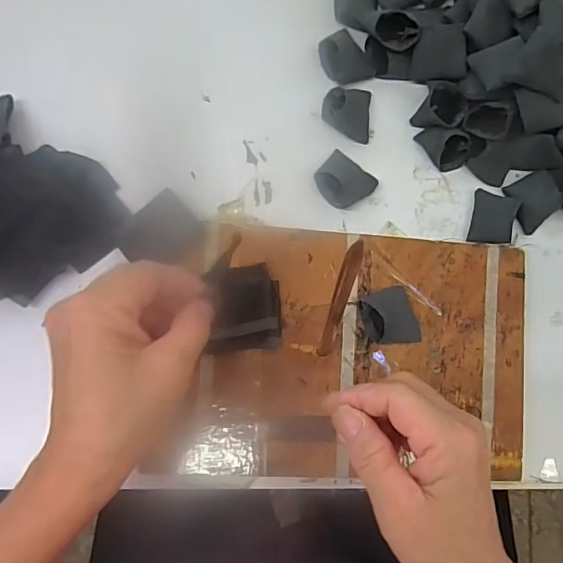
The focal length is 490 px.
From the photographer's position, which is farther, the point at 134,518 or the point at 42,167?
the point at 134,518

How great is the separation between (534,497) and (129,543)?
37.45 inches

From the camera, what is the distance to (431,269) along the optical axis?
36.2 centimetres

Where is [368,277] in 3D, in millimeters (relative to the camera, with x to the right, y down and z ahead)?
(67, -1, 363)

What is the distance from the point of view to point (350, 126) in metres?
0.401

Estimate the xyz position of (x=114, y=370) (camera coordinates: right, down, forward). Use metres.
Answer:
(-0.073, 0.042, 0.237)

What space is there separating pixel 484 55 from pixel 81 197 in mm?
301

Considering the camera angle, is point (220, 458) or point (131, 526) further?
point (131, 526)

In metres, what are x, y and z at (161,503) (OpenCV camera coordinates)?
(-0.105, 0.203, 0.448)

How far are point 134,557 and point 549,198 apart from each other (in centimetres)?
45.5

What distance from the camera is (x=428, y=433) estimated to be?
20.5 cm

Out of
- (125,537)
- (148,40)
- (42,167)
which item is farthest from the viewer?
(148,40)

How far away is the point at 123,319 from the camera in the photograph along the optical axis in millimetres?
245

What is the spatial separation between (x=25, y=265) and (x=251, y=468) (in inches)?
7.90

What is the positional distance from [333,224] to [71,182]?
0.181m

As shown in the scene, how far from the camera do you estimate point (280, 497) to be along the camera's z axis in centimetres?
47.1

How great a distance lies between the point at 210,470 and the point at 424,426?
0.592ft

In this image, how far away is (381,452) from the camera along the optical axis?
0.706 feet

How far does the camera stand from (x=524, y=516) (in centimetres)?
99.8

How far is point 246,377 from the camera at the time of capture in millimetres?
350

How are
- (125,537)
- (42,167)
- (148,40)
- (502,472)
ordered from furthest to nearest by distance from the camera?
(148,40), (125,537), (42,167), (502,472)

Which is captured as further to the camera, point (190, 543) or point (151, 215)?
point (190, 543)

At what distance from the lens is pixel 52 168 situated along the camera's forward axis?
0.373 m
